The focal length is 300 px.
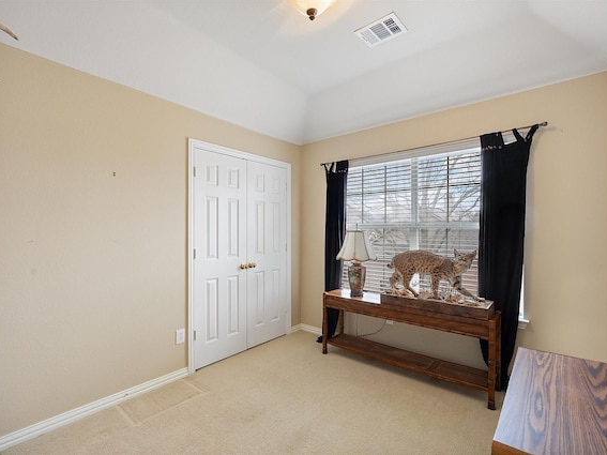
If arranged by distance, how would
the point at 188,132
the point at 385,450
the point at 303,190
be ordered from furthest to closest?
the point at 303,190 → the point at 188,132 → the point at 385,450

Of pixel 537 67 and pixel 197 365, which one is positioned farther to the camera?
pixel 197 365

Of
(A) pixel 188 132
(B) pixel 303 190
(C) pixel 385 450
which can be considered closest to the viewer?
(C) pixel 385 450

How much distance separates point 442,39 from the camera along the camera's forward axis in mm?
2281

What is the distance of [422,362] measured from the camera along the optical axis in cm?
262

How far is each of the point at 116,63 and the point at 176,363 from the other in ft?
8.03

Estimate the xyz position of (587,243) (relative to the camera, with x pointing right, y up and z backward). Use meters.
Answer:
(2.04, -0.12, -2.13)

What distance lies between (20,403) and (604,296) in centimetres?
391

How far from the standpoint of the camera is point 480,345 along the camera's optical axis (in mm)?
2489

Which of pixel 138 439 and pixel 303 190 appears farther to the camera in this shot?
pixel 303 190

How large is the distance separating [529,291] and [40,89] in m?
3.79

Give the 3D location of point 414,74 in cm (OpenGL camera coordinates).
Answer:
(98, 135, -261)

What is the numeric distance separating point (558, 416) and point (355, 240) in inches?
83.2

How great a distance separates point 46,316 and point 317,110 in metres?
3.04

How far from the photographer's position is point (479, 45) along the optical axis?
7.43 ft

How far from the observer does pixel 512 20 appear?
2062 millimetres

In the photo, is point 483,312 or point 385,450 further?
point 483,312

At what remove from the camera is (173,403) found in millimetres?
2248

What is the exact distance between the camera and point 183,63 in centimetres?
239

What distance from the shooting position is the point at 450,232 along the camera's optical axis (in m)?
2.75

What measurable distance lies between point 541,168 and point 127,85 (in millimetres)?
3274

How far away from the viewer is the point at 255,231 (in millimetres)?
3314

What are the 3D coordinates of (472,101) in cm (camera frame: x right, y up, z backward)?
(148, 111, -259)
